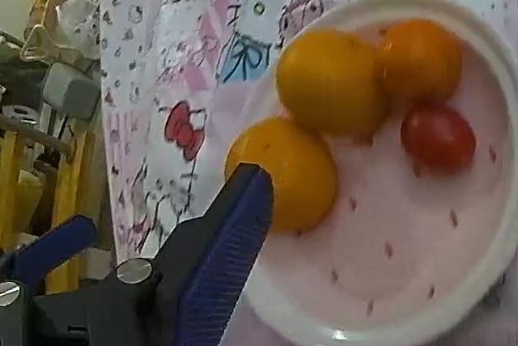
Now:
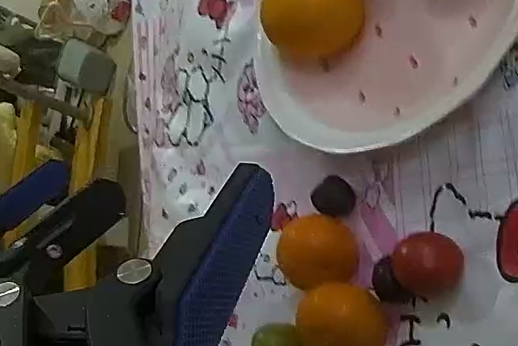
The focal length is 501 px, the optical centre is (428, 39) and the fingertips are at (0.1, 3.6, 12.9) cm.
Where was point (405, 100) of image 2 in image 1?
[378, 292]
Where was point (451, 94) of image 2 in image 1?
[426, 312]
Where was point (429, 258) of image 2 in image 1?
out of view
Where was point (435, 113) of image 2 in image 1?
[408, 336]
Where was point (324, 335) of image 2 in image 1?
out of view
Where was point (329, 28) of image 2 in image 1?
[298, 203]
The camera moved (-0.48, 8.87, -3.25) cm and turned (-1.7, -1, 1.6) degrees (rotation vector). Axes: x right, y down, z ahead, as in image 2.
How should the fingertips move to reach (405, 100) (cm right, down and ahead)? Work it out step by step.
Match in image 1: (378, 292)
Lens distortion: too large to triangulate
Depth by eye ≈ 26.4 cm
Right of the camera = (x - centre x) × depth / focal length = (405 - 428) × 26.4 / 501 = -1.2 cm
Down from the camera = (y - centre y) × depth / focal length = (100 - 39) × 26.4 / 501 = 3.2 cm
Offset = (right, down, depth) - fingertips = (-1.2, 3.2, 26.4) - (0.1, 3.6, 12.9) = (-1.3, -0.4, 13.5) cm
Is that point where the fingertips would close? no
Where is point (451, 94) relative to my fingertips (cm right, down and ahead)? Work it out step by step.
Match in image 1: (426, 312)
Lens distortion: too large to triangulate
Depth by eye ≈ 23.2 cm
Right of the camera = (x - centre x) × depth / focal length = (451 - 428) × 23.2 / 501 = 1.1 cm
Down from the camera = (y - centre y) × depth / focal length = (94 - 39) × 23.2 / 501 = 2.5 cm
Offset = (right, down, depth) - fingertips = (1.1, 2.5, 23.2) - (0.1, 3.6, 12.9) = (1.0, -1.1, 10.3) cm
Is that point where the fingertips would close? no
